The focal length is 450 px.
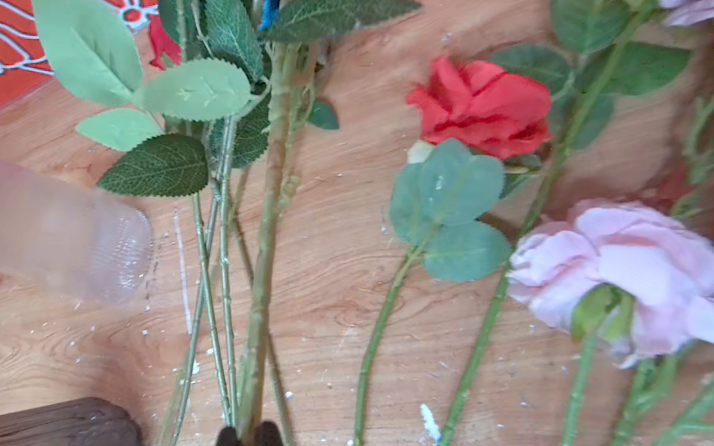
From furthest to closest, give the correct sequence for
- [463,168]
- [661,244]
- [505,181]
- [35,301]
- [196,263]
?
[35,301] > [196,263] > [505,181] > [463,168] > [661,244]

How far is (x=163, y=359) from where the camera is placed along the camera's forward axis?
0.343 meters

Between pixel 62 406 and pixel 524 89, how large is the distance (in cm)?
35.1

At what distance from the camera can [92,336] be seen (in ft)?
1.219

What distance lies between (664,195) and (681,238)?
0.198 ft

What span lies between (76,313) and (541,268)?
0.380m

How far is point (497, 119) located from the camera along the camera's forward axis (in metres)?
0.271

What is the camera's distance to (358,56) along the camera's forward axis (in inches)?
14.30

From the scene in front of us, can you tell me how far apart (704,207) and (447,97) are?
13.2 centimetres

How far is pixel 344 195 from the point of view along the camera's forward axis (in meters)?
0.332

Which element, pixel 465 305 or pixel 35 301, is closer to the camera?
pixel 465 305

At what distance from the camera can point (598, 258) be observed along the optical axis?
9.11 inches

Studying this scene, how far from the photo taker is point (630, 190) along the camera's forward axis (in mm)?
285

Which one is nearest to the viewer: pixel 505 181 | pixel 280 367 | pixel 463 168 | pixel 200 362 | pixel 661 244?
pixel 661 244

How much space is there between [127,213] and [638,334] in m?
0.349

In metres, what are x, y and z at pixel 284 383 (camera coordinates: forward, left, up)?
(0.307, 0.051, -0.100)

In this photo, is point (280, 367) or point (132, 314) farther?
point (132, 314)

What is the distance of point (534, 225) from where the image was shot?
0.291 m

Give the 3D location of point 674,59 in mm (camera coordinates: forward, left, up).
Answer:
(293, -168, 86)

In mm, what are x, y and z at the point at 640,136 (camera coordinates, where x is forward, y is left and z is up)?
(291, -150, 46)

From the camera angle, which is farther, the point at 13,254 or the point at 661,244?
the point at 13,254

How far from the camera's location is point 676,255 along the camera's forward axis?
0.726 feet

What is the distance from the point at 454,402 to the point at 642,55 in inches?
8.34
